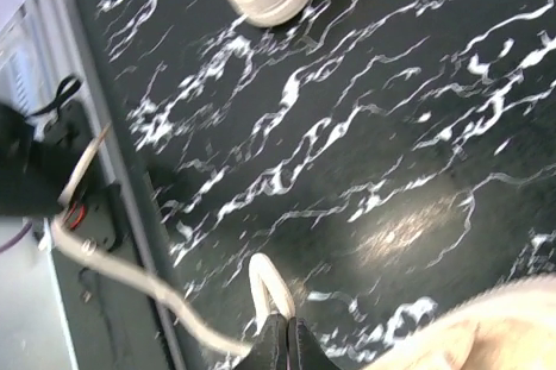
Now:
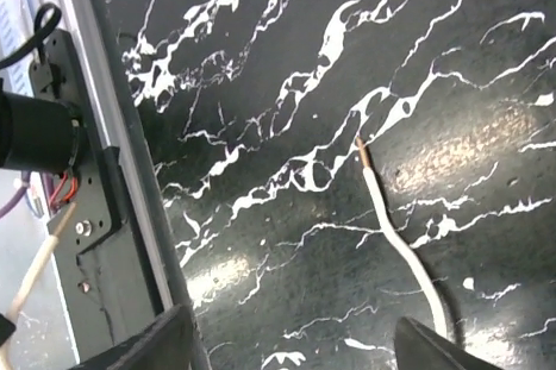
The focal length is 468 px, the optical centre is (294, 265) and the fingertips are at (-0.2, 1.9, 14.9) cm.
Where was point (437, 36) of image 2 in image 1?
[358, 85]
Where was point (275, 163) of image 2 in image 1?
[251, 177]
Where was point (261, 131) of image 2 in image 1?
[240, 157]
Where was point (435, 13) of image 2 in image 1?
[355, 72]
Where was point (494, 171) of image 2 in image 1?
[400, 162]
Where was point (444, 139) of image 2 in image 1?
[367, 147]
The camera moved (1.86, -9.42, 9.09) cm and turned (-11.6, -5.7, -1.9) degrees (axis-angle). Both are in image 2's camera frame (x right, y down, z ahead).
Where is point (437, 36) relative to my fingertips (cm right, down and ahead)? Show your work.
Same point in image 1: (358, 85)
Lens distortion: small
Corrected for the turn = (358, 85) rotated by (11.6, 5.7, 1.9) degrees = (425, -37)
Parallax in y = -37 − 36 = -73 px
Pixels from centre = -37 − 265 = -302 px
Depth = (focal length × move down − pixels from centre × move ahead) ÷ parallax = (468 × (-9.42) − (-302) × 9.09) ÷ (-73) = (-4408.56 − (-2745.18)) ÷ (-73) = -1663.38 ÷ (-73) = 22.8 cm
Right of the camera ≈ 7.0 cm
Down from the camera ≈ -11.3 cm
From the fingertips = (right, down, depth) − fingertips = (7.0, -11.3, 22.8) − (-0.2, 1.9, 14.9) = (7.2, -13.2, 7.9) cm
Between the fingers? no
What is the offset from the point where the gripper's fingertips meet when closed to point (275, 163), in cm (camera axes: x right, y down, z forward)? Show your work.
Same point in image 1: (251, 177)
Lens distortion: small
Corrected for the turn = (251, 177) rotated by (11.6, 5.7, 1.9) degrees = (301, 73)
Parallax in y = 73 − 163 = -90 px
Pixels from centre = 73 − 265 = -192 px
Depth = (focal length × move down − pixels from centre × move ahead) ÷ parallax = (468 × (-9.42) − (-192) × 9.09) ÷ (-90) = (-4408.56 − (-1745.28)) ÷ (-90) = -2663.28 ÷ (-90) = 29.6 cm
Right of the camera = (x − centre x) × depth ÷ focal length = (275 − 294) × 29.6 ÷ 468 = -1.2 cm
Down from the camera = (y − centre y) × depth ÷ focal length = (163 − 265) × 29.6 ÷ 468 = -6.5 cm
From the fingertips = (right, down, depth) − fingertips = (-1.2, -6.5, 29.6) − (-0.2, 1.9, 14.9) = (-1.0, -8.4, 14.7) cm
Between the fingers? no
